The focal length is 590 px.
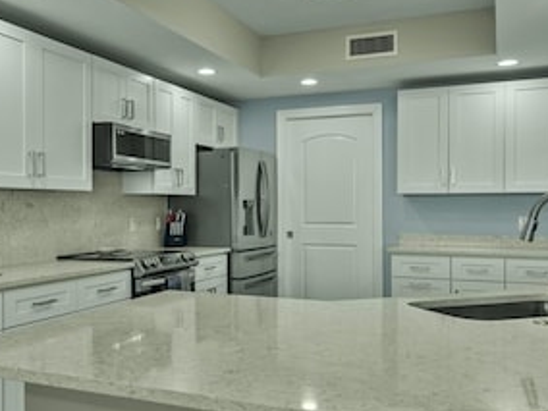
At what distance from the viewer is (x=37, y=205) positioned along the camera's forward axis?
3.70 meters

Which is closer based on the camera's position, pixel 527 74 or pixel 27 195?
pixel 27 195

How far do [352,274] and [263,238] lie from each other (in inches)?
36.0

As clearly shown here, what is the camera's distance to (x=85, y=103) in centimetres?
371

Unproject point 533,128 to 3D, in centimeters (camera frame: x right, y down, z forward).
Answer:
(201, -59, 471)

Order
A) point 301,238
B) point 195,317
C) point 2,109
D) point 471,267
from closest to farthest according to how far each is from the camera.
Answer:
point 195,317 → point 2,109 → point 471,267 → point 301,238

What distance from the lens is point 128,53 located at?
162 inches

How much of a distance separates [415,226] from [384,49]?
1.61 metres

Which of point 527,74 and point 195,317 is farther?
point 527,74

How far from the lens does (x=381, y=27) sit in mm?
4612

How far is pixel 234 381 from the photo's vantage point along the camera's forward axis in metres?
1.11

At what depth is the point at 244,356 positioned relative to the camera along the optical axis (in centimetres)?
131

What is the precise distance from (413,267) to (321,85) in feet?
5.74

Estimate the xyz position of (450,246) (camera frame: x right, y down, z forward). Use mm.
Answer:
(1506, 357, 5120)

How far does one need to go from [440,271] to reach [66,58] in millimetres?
3164

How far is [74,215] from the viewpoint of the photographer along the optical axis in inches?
158

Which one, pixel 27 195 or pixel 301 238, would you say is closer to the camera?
pixel 27 195

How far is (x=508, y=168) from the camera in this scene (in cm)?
478

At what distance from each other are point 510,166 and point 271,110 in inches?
87.9

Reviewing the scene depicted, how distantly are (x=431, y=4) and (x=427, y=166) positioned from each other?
1.36 m

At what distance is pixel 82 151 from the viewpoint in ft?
12.0

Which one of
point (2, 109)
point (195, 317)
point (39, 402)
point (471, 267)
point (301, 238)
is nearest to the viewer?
point (39, 402)

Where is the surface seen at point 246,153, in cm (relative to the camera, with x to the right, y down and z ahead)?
(-25, -43, 499)
